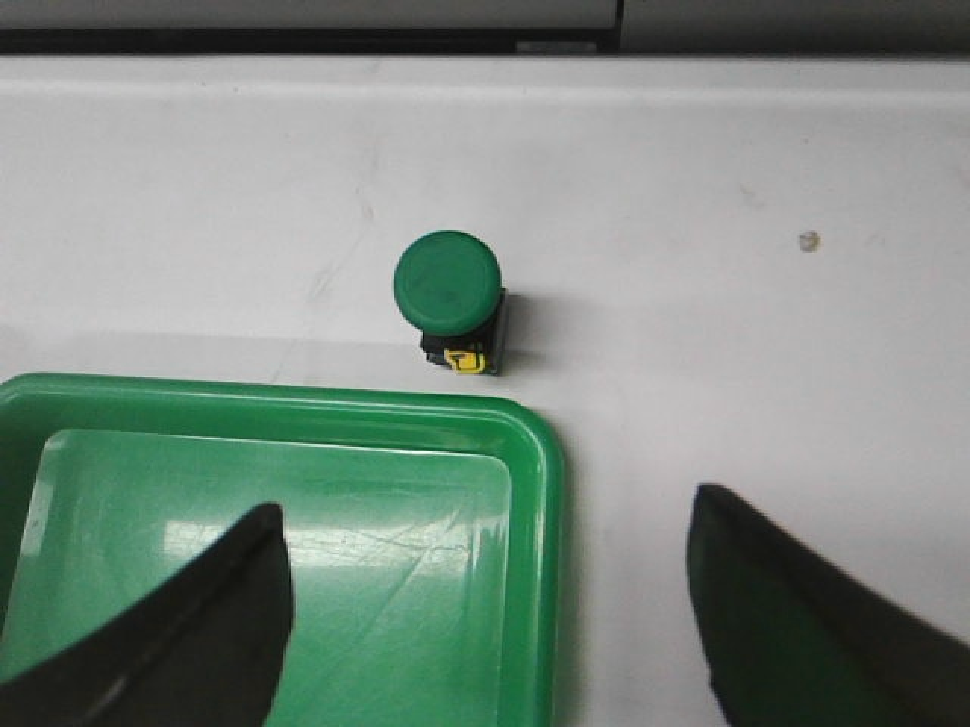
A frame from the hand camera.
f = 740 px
how wide would u say the green button is
3.7 cm
